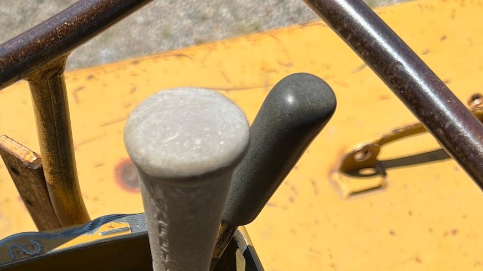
[request] The black rubber handle grip — how wide is it in reality (cm)?
[reply] 3 cm
[request] What is the direct line distance between the black rubber handle grip at (277, 142) and the white shift knob at (185, 176)?
A. 15 cm B. 9 cm
[reply] B. 9 cm
